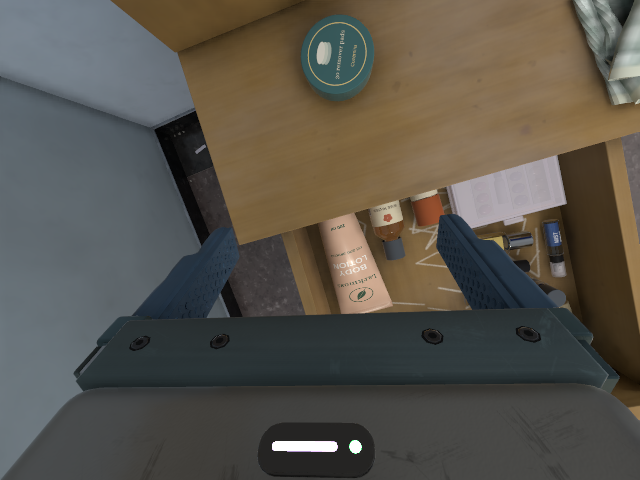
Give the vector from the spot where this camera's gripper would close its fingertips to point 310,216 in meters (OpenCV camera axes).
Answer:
(-0.018, -0.023, 0.149)

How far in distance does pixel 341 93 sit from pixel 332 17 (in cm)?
6.4

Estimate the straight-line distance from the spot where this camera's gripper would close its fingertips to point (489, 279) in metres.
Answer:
0.08

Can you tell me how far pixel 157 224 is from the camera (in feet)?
2.89

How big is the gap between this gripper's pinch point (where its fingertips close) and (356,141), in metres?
0.17

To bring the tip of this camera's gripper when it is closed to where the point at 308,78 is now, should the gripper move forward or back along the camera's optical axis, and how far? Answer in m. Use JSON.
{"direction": "forward", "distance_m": 0.106}

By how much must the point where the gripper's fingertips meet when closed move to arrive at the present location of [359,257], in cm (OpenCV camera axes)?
(4.7, 2.6, 24.2)

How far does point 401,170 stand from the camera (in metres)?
0.29

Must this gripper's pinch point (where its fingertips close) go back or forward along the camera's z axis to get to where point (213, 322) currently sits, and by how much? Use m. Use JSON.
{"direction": "back", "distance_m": 0.085}

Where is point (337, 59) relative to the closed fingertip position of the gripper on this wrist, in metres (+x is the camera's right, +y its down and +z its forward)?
(0.008, -0.160, 0.100)

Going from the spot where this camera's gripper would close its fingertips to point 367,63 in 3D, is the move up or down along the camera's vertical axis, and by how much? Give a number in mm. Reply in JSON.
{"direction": "up", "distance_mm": 155}

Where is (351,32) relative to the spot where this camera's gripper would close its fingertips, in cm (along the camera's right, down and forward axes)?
(2.0, -18.1, 9.6)

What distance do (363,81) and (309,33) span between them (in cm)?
6.4

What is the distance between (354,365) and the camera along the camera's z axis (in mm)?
63

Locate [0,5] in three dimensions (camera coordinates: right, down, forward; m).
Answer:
(-0.491, -0.361, 0.455)

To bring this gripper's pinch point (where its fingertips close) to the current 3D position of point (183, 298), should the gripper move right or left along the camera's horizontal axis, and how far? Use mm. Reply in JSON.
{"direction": "left", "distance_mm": 59}

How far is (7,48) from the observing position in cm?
53.0

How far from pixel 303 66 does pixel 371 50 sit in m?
0.06

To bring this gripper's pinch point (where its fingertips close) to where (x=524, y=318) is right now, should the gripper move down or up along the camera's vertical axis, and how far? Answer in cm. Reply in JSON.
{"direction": "down", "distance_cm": 2.0}

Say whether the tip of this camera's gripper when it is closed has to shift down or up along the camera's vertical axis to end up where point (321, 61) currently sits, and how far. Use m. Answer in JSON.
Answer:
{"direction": "up", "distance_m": 0.159}
